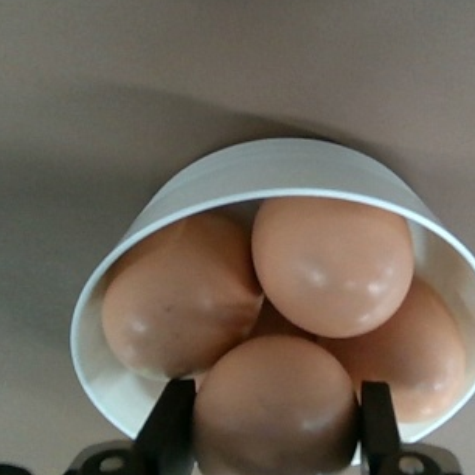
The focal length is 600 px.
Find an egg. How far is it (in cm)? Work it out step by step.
Pixel: (273, 424)
Edges: (196, 426), (354, 426)
Size in the image = 354 - 196 = 158 px
True size: about 3.6 cm
Distance = focal length * true size / size in the image = 600 * 3.6 / 158 = 13.7 cm
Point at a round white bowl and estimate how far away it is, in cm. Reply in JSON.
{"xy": [287, 171], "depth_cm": 15.0}
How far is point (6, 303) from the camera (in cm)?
21.2
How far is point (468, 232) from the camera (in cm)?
21.0
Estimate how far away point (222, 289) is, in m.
0.15
